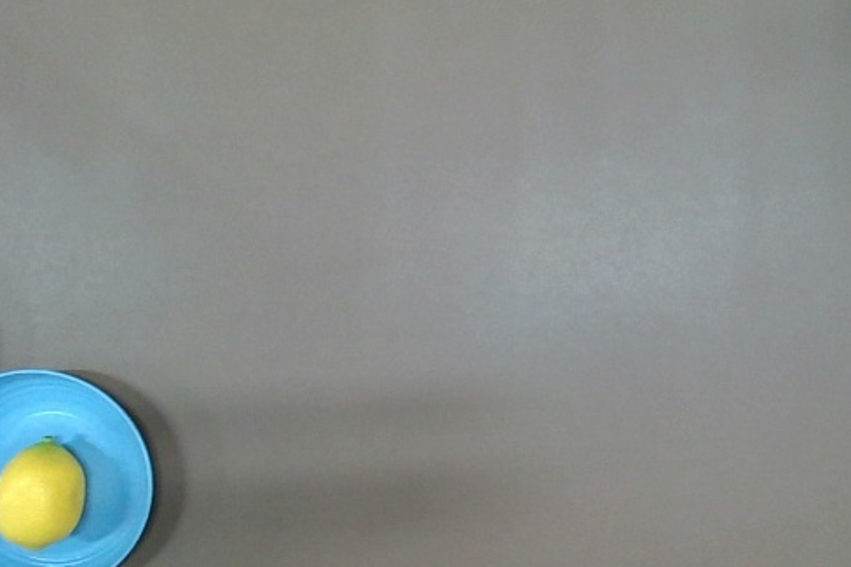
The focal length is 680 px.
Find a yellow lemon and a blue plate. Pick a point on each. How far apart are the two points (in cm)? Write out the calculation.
Yellow lemon: at (40, 496), depth ≈ 54.1 cm
Blue plate: at (115, 459), depth ≈ 59.4 cm
Offset across the image ≈ 3.7 cm
Depth offset = 59.4 − 54.1 = 5.3 cm
Distance = √(offset across the image² + depth offset²) = √(3.7² + 5.3²) = 6.5 cm
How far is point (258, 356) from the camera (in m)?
0.602
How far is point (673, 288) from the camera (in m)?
0.607
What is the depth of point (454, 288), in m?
0.603
